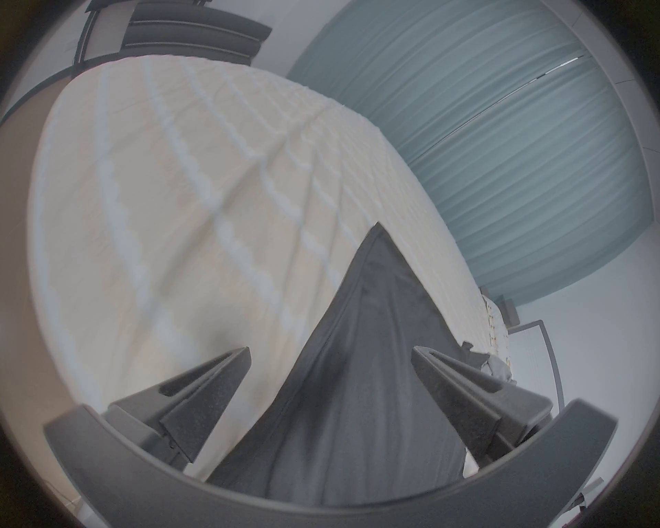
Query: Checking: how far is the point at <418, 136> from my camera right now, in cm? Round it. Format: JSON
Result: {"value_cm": 113}
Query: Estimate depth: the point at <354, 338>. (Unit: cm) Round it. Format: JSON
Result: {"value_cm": 18}
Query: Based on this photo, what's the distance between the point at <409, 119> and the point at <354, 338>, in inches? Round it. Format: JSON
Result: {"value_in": 65}
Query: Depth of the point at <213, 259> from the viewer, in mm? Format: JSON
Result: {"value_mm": 121}
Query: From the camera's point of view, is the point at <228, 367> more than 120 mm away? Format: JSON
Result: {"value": false}
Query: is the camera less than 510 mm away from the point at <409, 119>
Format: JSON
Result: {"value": false}
